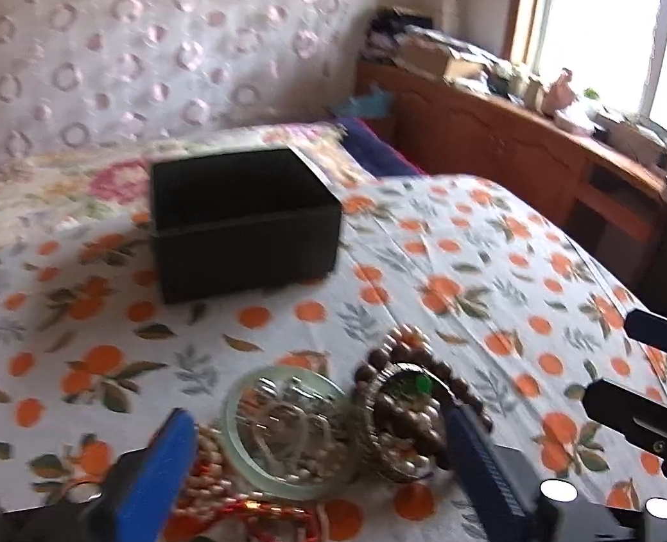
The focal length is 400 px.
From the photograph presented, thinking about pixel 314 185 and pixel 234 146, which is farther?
pixel 234 146

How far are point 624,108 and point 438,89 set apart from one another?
0.893 m

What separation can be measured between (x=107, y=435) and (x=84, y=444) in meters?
0.014

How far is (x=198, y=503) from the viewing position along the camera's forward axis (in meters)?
0.148

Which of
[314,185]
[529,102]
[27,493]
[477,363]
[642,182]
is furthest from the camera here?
[529,102]

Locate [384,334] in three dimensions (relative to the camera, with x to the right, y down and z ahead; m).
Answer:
(0.033, 0.041, 0.251)

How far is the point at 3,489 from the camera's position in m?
0.126

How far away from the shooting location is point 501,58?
67.28 inches

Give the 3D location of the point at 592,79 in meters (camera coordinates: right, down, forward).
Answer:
(1.215, -0.934, 1.405)

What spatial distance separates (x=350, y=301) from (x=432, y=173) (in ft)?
5.568

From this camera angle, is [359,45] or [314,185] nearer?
[314,185]

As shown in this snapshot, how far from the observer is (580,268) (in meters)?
0.357

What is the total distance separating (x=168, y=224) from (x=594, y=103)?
5.628ft

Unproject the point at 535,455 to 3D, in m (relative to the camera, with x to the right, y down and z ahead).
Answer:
(0.116, 0.102, 0.185)

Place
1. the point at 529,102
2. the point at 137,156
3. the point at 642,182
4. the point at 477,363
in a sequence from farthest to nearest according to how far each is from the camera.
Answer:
the point at 529,102 > the point at 137,156 > the point at 642,182 > the point at 477,363

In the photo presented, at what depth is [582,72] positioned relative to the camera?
144.7 centimetres

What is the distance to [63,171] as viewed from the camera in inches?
40.64

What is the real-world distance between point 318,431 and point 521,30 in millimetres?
2167

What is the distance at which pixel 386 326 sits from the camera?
0.846 feet

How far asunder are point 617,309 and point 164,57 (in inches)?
82.16

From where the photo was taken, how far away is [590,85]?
4.184 ft

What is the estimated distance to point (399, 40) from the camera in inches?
73.11

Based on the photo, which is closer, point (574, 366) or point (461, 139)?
point (574, 366)
